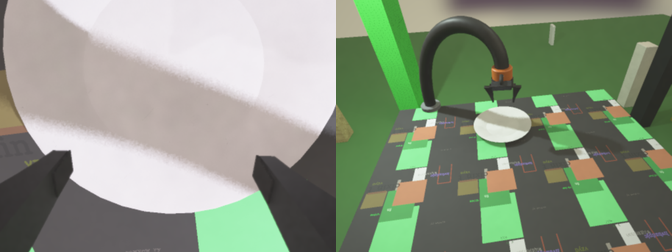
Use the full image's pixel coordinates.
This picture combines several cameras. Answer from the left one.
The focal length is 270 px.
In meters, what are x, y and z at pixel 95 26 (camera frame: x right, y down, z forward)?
(-0.051, -0.071, 0.188)

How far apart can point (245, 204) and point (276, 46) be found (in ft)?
0.48

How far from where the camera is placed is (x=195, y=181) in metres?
0.23

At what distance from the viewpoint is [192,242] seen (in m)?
0.28

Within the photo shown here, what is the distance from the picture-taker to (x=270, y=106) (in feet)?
0.69

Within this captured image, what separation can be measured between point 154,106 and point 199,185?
0.08 metres

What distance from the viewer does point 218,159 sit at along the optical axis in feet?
0.75

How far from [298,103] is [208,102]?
2.62 inches

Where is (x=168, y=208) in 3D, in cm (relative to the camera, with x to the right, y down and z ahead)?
(0.0, 7.3, 23.5)

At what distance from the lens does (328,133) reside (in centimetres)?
22.8

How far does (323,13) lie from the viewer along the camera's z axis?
0.18 meters

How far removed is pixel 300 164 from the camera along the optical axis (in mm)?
240

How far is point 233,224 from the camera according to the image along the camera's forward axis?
268mm

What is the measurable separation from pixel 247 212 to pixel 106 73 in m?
0.19

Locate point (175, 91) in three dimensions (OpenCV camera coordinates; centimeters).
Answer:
(0.6, -2.7, 20.8)

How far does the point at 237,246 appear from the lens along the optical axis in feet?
0.92
